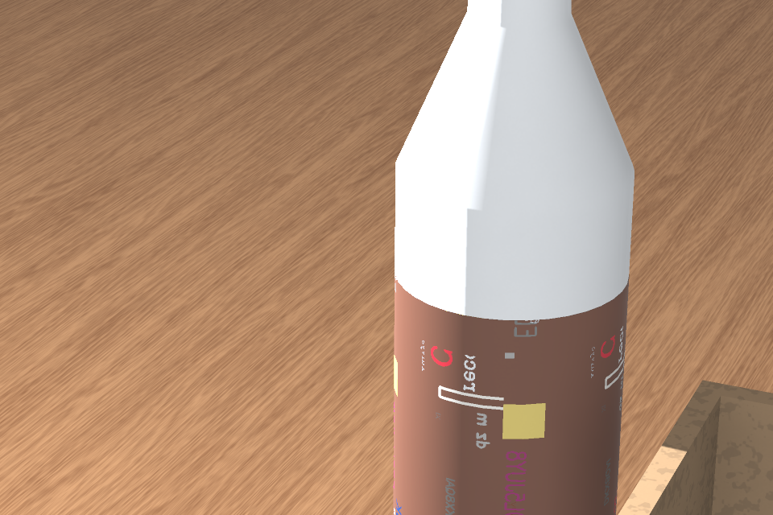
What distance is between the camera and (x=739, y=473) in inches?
26.05

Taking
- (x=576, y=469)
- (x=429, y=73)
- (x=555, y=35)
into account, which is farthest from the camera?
(x=429, y=73)

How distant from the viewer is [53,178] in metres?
3.402

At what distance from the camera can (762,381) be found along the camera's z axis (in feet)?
8.985

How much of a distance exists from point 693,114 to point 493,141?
3.126 metres

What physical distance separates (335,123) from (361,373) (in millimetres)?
977

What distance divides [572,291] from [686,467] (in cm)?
6.4

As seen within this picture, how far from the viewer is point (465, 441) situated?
2.149 feet

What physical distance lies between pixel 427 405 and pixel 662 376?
2.122 metres

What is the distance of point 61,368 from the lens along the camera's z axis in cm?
276.7

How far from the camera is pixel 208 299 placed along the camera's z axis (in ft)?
9.737

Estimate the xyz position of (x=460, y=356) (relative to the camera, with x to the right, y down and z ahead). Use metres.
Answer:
(0.023, 0.031, 0.644)

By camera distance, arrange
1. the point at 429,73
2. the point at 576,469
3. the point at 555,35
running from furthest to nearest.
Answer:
1. the point at 429,73
2. the point at 576,469
3. the point at 555,35

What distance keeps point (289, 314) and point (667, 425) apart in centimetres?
59.4

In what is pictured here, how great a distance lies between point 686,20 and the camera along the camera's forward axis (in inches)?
165.97

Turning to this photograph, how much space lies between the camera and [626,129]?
362.1 centimetres

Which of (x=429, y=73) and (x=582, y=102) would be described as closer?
(x=582, y=102)

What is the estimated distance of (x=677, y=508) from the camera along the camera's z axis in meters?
0.621

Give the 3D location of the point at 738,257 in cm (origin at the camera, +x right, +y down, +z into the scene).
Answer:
(53.3, -0.1, 311.4)

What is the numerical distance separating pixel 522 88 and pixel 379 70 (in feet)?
10.866

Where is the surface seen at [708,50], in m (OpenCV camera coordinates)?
(0.631, -0.407, 4.036)

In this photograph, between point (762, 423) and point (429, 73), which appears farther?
point (429, 73)
